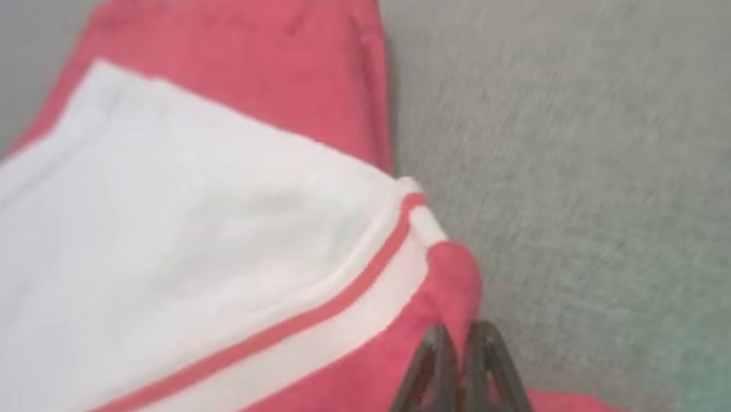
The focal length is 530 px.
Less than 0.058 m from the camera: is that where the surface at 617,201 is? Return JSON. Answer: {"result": false}
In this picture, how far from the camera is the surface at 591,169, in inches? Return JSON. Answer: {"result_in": 6.0}
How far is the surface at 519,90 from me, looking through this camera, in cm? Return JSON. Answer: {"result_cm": 18.2}
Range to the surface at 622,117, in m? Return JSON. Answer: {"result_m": 0.162}
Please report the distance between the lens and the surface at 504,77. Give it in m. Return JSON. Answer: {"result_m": 0.188}
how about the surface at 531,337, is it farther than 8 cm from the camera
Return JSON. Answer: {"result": true}
